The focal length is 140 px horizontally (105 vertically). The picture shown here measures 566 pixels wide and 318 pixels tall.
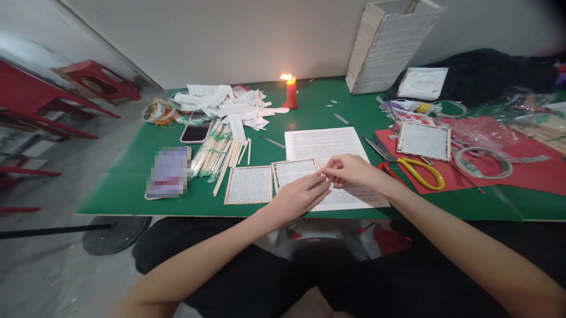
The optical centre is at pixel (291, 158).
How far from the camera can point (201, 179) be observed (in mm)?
326

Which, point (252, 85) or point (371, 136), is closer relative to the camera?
point (371, 136)

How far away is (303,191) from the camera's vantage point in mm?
232

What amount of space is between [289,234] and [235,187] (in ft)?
2.718

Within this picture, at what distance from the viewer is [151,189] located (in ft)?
0.970

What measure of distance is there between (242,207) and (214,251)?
0.323 ft

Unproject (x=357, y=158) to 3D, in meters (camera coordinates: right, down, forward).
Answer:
(0.119, 0.001, 0.250)

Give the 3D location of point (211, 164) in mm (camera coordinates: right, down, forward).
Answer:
(-192, 21, 339)

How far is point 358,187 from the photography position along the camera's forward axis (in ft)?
0.938

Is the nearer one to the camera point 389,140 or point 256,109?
point 389,140

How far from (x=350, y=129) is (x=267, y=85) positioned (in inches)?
14.58

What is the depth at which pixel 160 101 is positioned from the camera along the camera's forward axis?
449 mm

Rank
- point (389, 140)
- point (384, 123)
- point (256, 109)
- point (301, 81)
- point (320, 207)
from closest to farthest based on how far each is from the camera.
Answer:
point (320, 207) < point (389, 140) < point (384, 123) < point (256, 109) < point (301, 81)

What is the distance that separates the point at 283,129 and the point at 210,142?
197 millimetres

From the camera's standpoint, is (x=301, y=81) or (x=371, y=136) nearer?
(x=371, y=136)

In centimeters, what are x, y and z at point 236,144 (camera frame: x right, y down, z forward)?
(-14.6, -4.9, 37.3)

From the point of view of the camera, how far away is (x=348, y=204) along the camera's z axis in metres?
0.274

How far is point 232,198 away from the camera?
296mm

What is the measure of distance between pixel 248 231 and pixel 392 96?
0.570 m

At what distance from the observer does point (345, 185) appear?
0.290 meters

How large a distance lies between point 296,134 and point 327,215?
0.260m

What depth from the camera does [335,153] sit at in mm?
336

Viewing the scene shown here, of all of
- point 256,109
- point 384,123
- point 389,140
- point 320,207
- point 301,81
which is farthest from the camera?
point 301,81
